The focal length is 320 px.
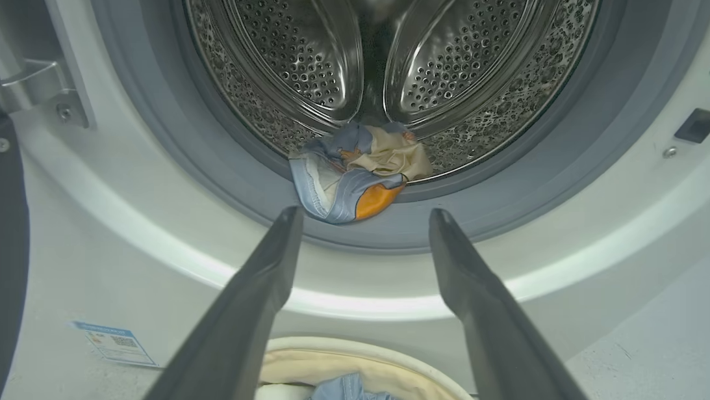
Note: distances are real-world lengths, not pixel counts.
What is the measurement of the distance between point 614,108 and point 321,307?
0.29m

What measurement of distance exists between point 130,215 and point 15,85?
4.81 inches

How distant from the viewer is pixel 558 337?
1.166 feet

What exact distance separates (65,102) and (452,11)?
18.53 inches

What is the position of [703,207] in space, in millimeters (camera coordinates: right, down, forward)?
(257, 7, 213)

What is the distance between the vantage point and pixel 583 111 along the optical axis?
0.708ft

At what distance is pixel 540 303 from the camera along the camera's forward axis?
30.3 cm

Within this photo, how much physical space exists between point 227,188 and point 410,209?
0.16 meters

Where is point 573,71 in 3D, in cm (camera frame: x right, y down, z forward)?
(16.7, -9.8, 22.7)

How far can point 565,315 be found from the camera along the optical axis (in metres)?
0.32

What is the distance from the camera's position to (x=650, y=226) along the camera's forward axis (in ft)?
0.79

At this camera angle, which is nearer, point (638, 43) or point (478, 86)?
point (638, 43)

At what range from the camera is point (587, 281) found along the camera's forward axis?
27.6cm

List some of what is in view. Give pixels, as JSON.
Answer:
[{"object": "perforated steel drum", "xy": [299, 39]}]

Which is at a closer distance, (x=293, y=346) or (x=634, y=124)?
(x=634, y=124)

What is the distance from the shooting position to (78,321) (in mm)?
385

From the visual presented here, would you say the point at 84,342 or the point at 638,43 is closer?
the point at 638,43

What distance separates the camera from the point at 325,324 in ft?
1.11
